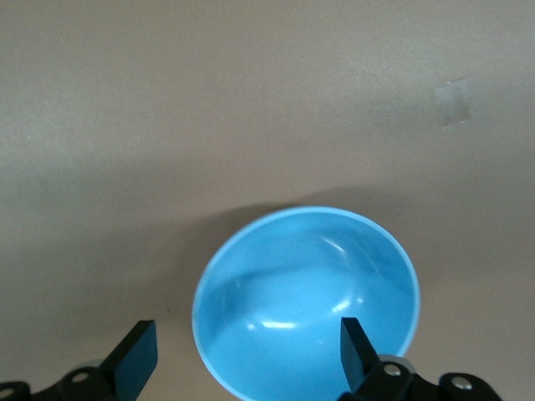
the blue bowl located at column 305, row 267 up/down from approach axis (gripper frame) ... 1.2 cm up
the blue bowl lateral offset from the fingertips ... 3.5 cm to the right
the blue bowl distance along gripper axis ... 6.5 cm
